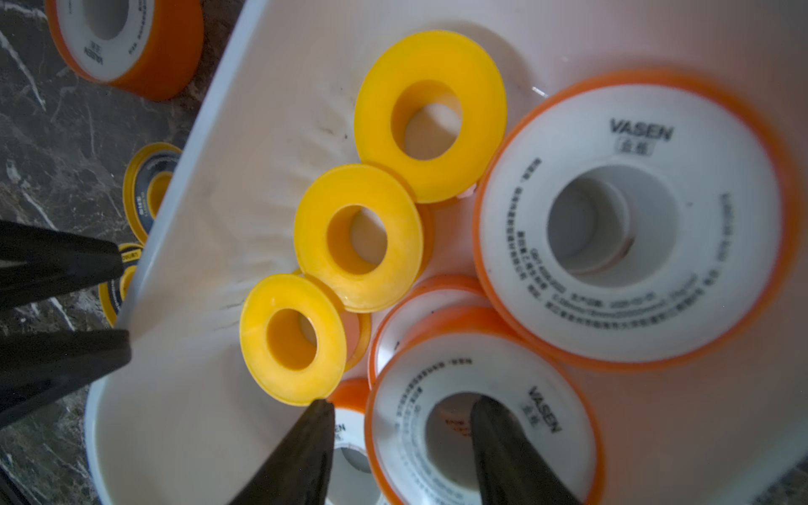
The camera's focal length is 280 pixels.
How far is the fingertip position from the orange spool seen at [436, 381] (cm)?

1.6 centimetres

